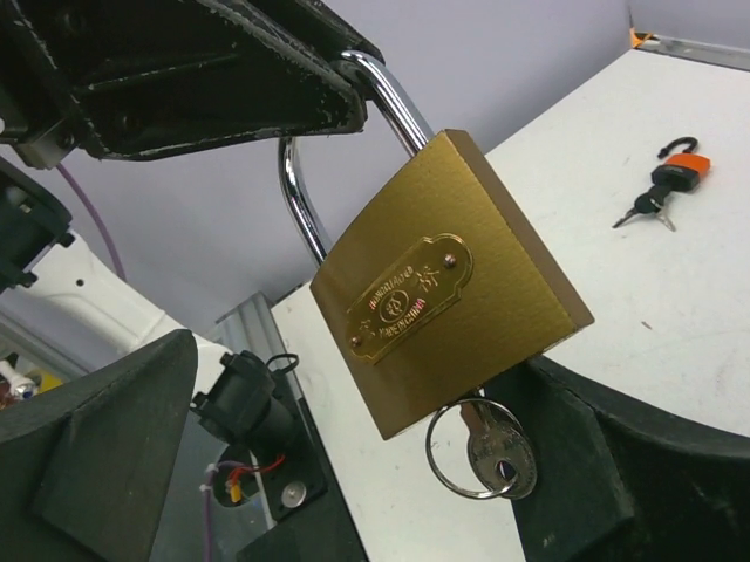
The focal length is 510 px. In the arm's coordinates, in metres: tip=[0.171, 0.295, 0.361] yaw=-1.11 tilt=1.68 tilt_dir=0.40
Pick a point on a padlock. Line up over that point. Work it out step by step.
Padlock: pixel (445, 297)
Where the gripper would land: (337, 342)
Error right in the picture ≈ 0.039 m
Error up in the picture ≈ -0.017 m, after correcting for the viewing angle (in raw pixels, the point is above the landing spot)
Picture right, in the arm's axes = (cos(yaw), sin(yaw)) = (cos(-1.11), sin(-1.11)) = (0.445, -0.896)
Picture up, in the arm's axes = (-sin(yaw), cos(yaw)) = (0.896, 0.445)
Move = error right × picture right + error up × picture up = 0.039 × (0.445, -0.896) + (-0.017) × (0.896, 0.445) = (0.002, -0.043) m
New position = tip + move = (0.171, 0.295) + (0.002, -0.043) = (0.173, 0.252) m
Length of the move = √(0.002² + (-0.043)²) = 0.043 m
Already lined up (within 0.02 m)? 0.043 ≥ 0.02, so no
